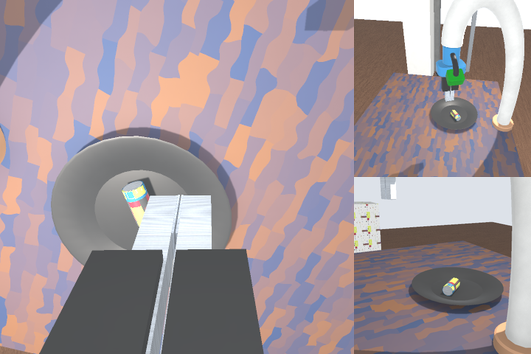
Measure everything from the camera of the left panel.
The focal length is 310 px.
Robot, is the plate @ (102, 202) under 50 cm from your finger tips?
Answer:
Yes
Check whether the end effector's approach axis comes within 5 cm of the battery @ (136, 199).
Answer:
No
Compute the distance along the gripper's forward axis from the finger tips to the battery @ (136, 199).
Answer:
18.2 cm
